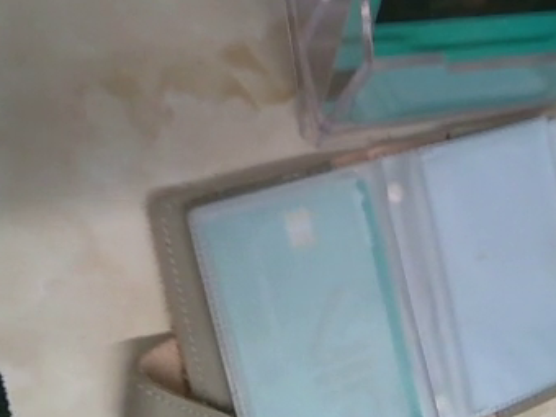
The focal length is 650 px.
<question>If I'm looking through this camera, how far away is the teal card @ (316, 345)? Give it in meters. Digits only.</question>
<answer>0.198</answer>
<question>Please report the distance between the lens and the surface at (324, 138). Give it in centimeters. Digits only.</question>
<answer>20.7</answer>
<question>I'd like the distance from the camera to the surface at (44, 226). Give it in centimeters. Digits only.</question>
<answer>18.3</answer>
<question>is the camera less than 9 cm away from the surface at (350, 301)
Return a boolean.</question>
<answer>false</answer>
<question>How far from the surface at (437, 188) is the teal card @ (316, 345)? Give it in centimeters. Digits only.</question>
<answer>6.4</answer>
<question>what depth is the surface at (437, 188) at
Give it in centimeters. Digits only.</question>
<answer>21.0</answer>
